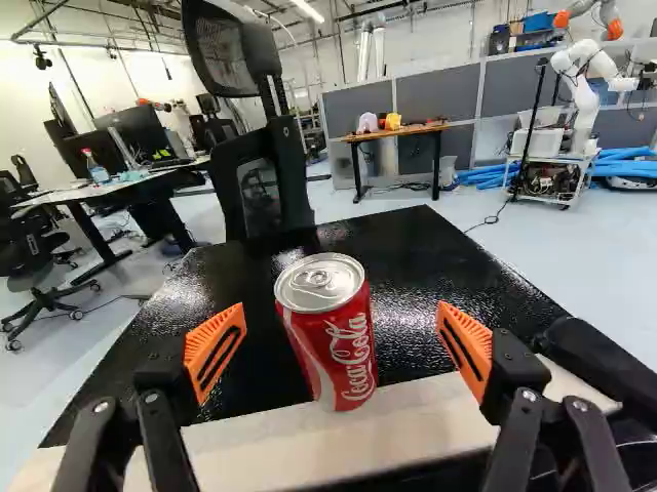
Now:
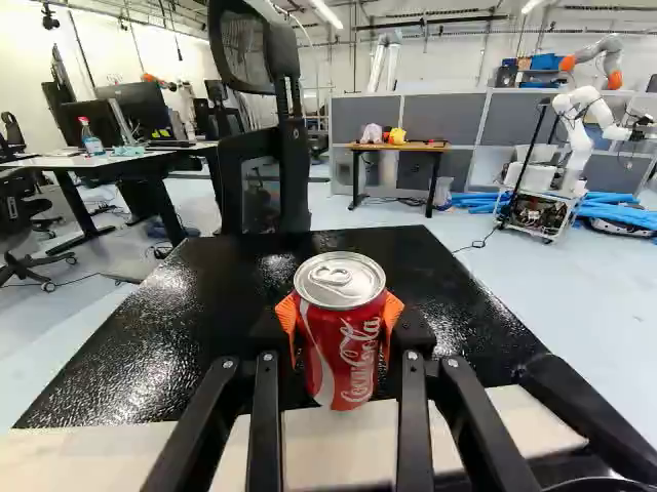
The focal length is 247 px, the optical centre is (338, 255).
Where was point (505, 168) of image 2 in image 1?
[510, 138]
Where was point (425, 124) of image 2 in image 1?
[421, 105]
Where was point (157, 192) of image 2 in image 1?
[166, 211]
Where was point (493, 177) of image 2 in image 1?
[498, 149]
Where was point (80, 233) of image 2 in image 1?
[100, 260]
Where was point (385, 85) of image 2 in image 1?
[374, 71]
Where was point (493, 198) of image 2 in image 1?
[500, 170]
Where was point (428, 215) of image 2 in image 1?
[435, 197]
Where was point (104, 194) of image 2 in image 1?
[117, 220]
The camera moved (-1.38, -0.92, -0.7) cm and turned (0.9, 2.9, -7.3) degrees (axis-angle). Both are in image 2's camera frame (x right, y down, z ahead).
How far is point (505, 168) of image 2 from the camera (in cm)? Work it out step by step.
Same point in image 1: (510, 138)
Lens distortion: small
With the camera's turn undone = (510, 138) rotated by (-0.9, -2.9, 7.3) degrees = (504, 168)
Shift in x = 504 - 505 = -1 px, too small to triangulate
Depth ≈ 226.3 cm
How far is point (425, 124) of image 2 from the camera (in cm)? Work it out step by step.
Same point in image 1: (421, 105)
Lens distortion: small
With the camera's turn undone = (421, 105) rotated by (-0.9, -2.9, 7.3) degrees = (424, 123)
Shift in x = 424 - 425 = -1 px, too small to triangulate
Depth ≈ 267.4 cm
